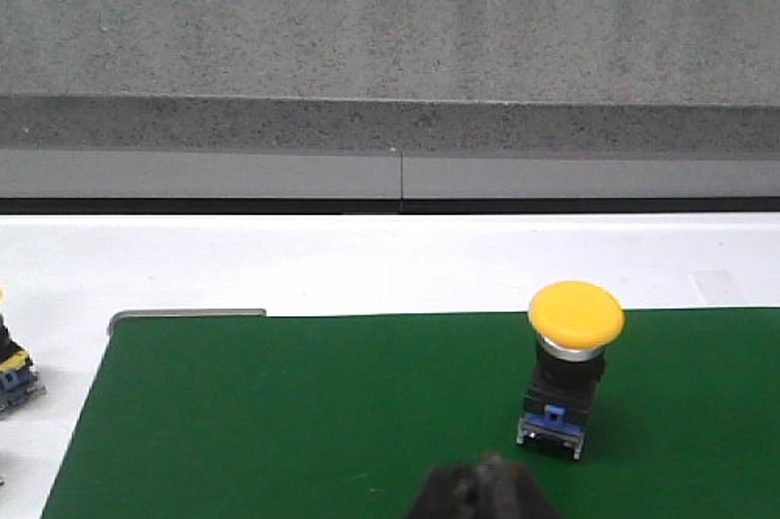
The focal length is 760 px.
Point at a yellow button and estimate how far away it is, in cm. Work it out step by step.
Location: (571, 312)
Edges: (529, 314), (623, 314)
Apparent size = 623 − 529 = 94 px
Real size ≈ 3.8 cm
Distance = focal length × real size ÷ apparent size = 760 × 3.8 ÷ 94 = 30.7 cm
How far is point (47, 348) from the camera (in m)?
0.47
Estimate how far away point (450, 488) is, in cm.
10.4
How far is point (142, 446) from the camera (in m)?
0.34
